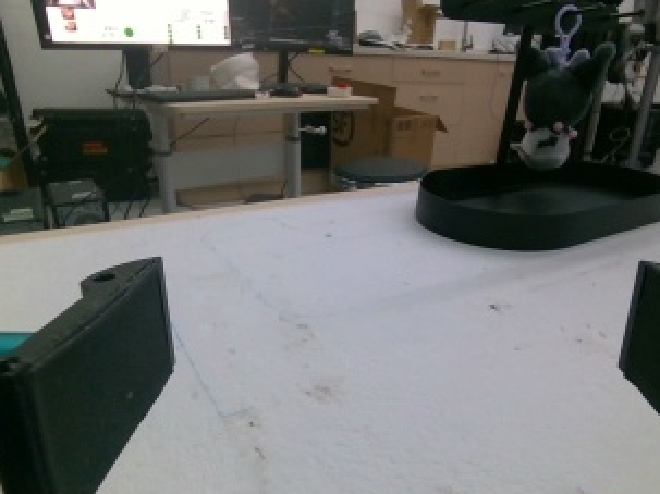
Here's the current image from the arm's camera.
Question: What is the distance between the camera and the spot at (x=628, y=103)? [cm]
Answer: 322.6 centimeters

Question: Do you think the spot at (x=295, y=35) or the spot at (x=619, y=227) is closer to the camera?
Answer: The spot at (x=619, y=227)

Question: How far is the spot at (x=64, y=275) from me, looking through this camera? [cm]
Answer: 31.6 centimeters

